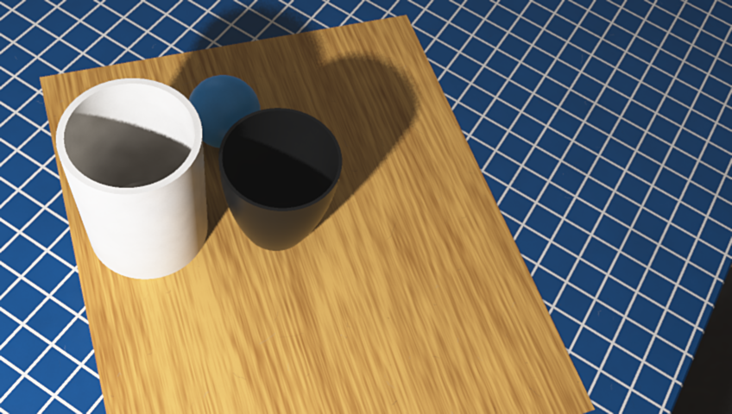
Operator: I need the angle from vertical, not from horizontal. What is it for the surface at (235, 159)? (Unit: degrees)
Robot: 8 degrees
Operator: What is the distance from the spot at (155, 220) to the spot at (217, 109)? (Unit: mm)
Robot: 122 mm
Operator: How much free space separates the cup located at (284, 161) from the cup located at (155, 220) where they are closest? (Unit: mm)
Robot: 10 mm
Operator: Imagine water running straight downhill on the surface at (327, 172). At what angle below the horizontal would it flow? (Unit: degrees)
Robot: 82 degrees
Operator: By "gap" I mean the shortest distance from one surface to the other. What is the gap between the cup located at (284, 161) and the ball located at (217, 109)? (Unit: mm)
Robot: 28 mm
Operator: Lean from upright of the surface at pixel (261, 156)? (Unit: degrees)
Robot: 11 degrees
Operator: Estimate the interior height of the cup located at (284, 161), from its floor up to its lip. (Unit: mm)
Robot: 88 mm
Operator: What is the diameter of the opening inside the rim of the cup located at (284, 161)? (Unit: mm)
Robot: 78 mm
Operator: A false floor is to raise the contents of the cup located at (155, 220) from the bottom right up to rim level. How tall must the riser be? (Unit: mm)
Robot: 118 mm
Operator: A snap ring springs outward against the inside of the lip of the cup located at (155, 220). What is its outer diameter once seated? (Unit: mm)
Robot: 78 mm
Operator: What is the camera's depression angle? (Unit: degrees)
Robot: 59 degrees
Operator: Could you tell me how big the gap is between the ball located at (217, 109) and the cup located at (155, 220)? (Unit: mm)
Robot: 31 mm
